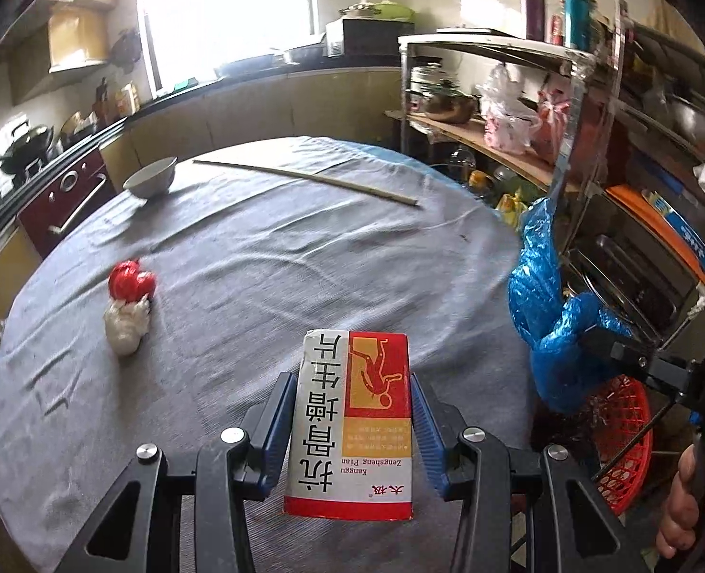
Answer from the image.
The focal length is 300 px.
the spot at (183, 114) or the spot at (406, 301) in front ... spot at (406, 301)
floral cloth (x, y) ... Can't see any floral cloth
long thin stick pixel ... (328, 180)
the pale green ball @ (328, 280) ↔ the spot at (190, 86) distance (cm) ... No pale green ball visible
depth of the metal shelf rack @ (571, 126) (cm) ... 36
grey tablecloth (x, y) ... (274, 273)
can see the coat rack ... NO
